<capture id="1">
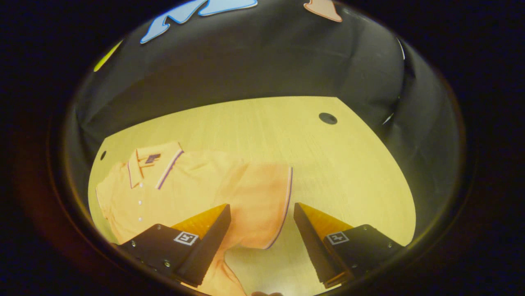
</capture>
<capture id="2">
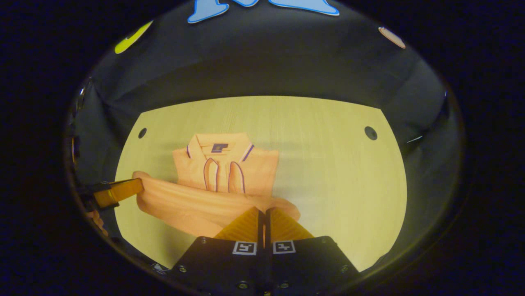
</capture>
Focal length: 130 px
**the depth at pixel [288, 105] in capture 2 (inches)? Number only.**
16

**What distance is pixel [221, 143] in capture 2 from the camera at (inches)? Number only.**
14

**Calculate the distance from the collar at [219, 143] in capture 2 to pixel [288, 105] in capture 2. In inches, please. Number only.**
10

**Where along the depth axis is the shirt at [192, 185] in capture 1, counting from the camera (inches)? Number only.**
8

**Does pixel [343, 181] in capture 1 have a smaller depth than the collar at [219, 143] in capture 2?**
yes

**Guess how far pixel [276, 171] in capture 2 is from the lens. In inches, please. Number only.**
12

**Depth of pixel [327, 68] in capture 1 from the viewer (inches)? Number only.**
14

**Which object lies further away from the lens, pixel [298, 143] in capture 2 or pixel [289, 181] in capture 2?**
pixel [298, 143] in capture 2

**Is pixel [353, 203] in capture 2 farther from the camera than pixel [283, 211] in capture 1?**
yes

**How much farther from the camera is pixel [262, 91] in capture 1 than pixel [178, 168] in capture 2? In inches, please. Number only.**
4

